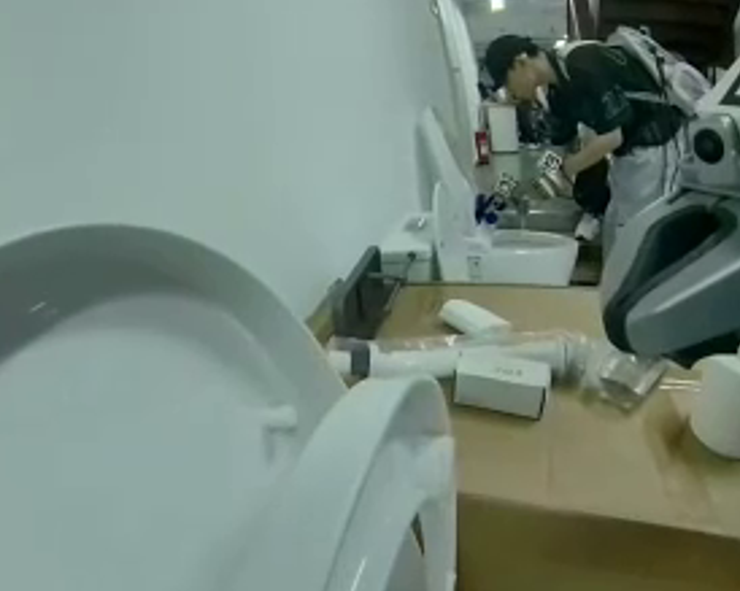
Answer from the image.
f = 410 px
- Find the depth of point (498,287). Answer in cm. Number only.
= 88.3
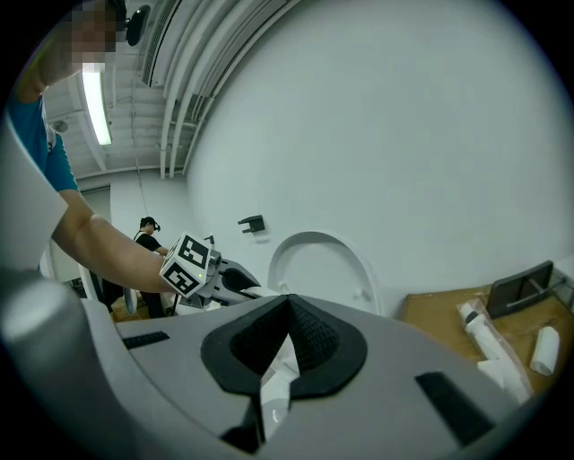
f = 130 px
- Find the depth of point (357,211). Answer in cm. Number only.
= 47.6
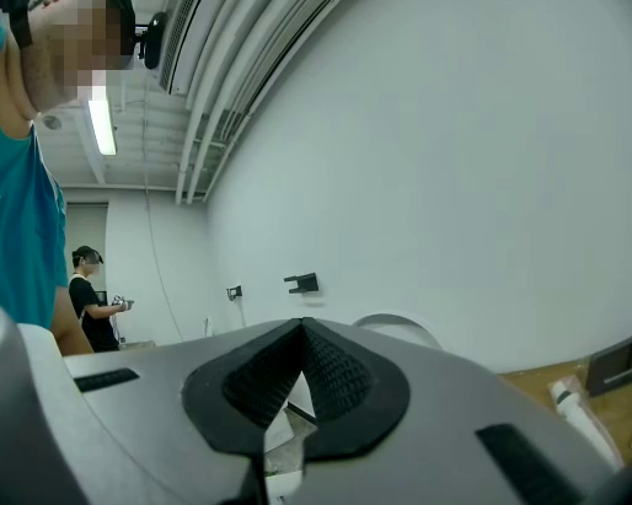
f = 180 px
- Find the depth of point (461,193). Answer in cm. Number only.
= 47.1
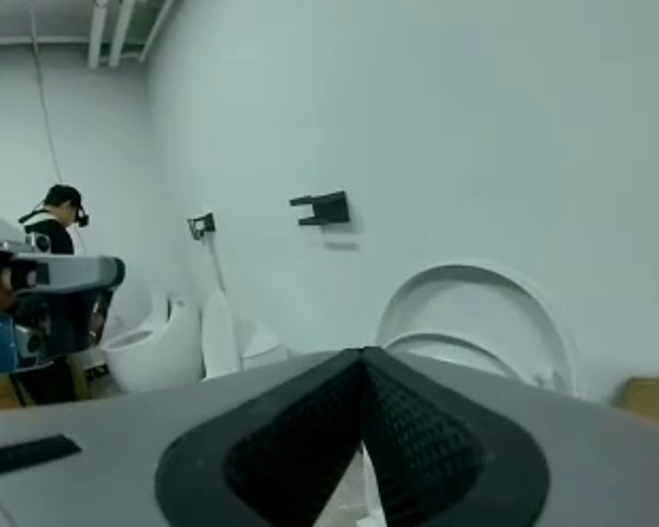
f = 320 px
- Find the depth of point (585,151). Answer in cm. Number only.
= 44.7
